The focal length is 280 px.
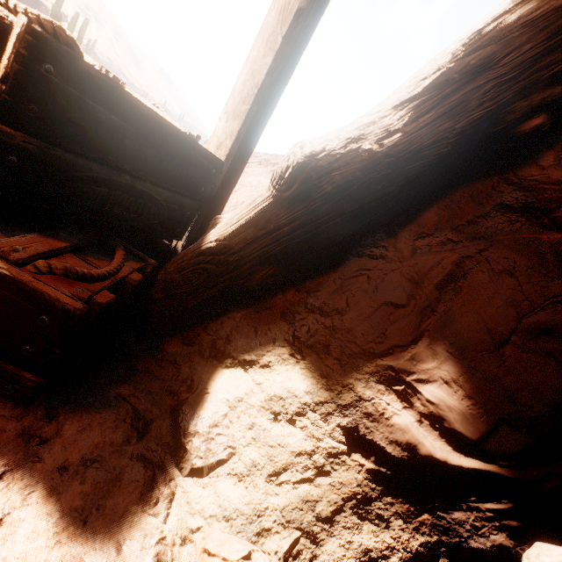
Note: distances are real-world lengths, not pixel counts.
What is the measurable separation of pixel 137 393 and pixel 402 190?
1.48 meters

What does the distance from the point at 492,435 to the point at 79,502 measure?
4.59ft

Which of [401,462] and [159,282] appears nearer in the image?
[401,462]

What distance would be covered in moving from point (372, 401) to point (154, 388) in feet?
3.30

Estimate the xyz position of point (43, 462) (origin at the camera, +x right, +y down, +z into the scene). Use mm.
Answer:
(-748, 571, 885)

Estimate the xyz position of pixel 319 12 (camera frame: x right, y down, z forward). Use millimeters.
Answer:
(222, -1560, 1634)

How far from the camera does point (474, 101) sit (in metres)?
0.99

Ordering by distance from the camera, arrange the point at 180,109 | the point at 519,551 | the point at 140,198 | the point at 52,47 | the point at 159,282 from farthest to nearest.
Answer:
1. the point at 180,109
2. the point at 159,282
3. the point at 140,198
4. the point at 519,551
5. the point at 52,47

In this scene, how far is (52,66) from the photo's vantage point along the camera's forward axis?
842 millimetres

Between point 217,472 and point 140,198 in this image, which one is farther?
point 140,198

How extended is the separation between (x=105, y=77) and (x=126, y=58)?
88.7m

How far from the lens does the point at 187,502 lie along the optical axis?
1036 millimetres

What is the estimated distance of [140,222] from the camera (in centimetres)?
151

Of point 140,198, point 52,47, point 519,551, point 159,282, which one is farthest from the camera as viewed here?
point 159,282

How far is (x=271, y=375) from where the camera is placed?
48.2 inches

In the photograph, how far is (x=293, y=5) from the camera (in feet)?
5.08

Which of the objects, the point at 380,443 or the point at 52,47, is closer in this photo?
the point at 52,47

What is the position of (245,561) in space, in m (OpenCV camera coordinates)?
(-0.11, 0.87, 0.87)

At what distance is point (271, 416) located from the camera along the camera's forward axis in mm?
1141

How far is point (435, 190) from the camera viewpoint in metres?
1.23

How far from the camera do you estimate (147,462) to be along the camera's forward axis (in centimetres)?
106

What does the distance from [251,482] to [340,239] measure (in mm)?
1102

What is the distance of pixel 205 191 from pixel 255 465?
1.49m
